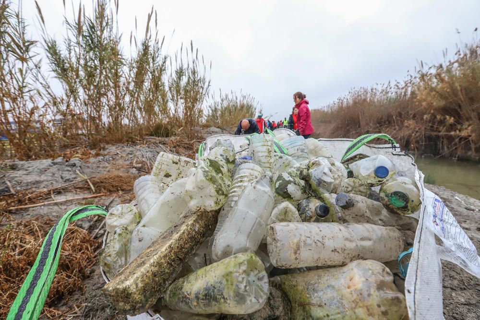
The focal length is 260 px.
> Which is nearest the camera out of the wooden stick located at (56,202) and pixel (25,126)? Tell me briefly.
the wooden stick located at (56,202)
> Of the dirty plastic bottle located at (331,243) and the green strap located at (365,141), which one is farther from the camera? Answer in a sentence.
It's the green strap.
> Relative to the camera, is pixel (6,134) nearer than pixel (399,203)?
No.
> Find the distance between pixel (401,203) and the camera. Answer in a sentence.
It's roughly 637 mm from the lens.
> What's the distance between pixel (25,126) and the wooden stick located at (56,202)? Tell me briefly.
Around 856 mm.
